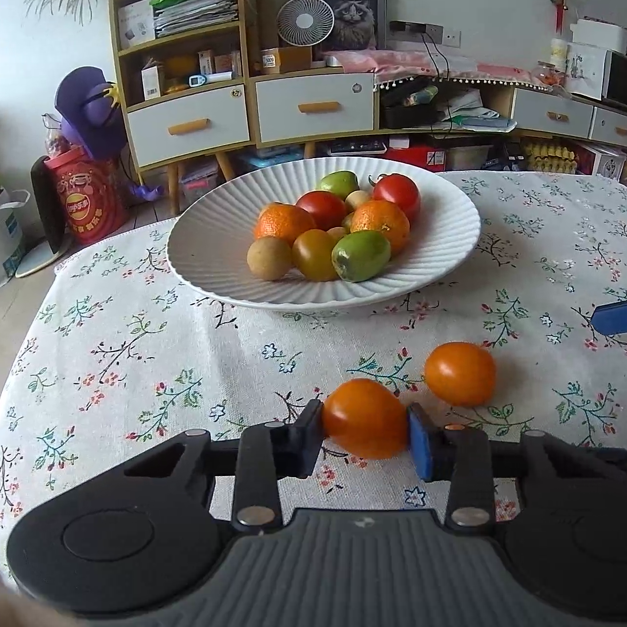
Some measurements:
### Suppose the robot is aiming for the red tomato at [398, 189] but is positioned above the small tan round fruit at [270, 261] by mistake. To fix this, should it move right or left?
right

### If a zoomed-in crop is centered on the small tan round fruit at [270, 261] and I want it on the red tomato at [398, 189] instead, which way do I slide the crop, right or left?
right

